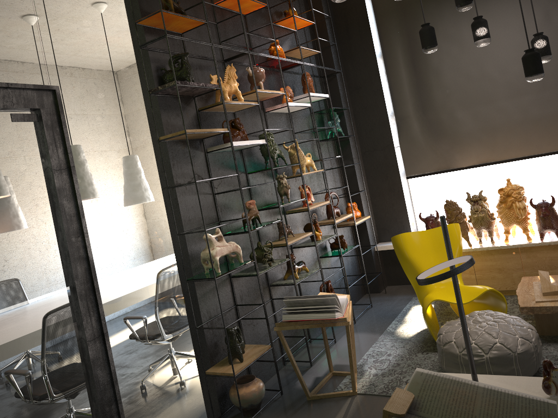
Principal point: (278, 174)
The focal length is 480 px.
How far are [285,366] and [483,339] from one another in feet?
5.84

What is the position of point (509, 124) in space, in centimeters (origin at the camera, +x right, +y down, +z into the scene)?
(250, -54, 523)

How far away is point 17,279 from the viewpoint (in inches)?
98.5

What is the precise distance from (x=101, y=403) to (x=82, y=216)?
3.52 feet

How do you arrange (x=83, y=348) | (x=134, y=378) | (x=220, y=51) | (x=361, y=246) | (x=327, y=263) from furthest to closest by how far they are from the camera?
(x=361, y=246)
(x=327, y=263)
(x=220, y=51)
(x=134, y=378)
(x=83, y=348)

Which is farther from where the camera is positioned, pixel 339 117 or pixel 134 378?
pixel 339 117

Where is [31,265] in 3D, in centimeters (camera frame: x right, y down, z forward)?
(-132, 49, 258)

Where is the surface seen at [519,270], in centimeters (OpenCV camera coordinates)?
(238, 96, 477)

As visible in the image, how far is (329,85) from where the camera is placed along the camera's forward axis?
594 cm

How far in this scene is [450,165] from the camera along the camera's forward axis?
5.59 meters

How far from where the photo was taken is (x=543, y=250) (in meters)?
4.64

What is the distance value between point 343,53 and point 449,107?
1495 millimetres

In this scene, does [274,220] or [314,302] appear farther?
[274,220]

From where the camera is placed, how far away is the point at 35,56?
2.78 m

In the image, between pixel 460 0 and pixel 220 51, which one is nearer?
pixel 460 0

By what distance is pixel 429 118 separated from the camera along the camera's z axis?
5644 mm

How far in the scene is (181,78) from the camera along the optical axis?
11.5 ft

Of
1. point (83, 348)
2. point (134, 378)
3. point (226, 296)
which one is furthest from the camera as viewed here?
point (226, 296)

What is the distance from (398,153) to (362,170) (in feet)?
1.59

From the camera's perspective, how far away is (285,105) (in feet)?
15.0

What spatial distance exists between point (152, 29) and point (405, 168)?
3.53 meters

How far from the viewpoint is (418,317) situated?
188 inches

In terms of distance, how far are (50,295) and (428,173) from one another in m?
4.37
